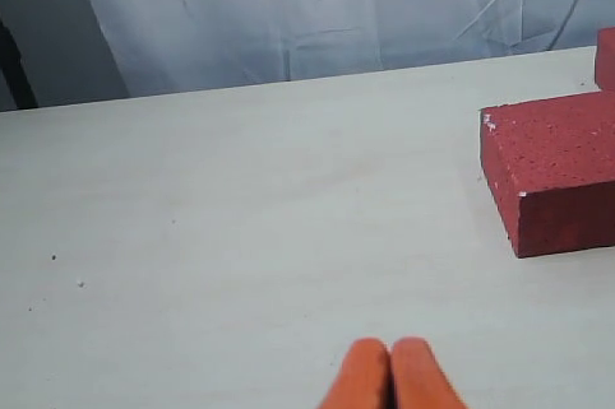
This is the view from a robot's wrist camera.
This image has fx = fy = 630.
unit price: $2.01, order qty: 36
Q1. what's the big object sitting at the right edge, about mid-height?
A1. It's a red brick or block with a pitted surface.

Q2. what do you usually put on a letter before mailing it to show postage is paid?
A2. A postage stamp

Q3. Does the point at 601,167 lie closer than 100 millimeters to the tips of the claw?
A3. no

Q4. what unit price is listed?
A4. $2.01

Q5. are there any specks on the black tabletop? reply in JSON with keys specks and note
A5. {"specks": true, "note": "the tabletop is off-white, not black; a few small dark specks are on its left side"}

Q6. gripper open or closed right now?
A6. Closed, fingertips together

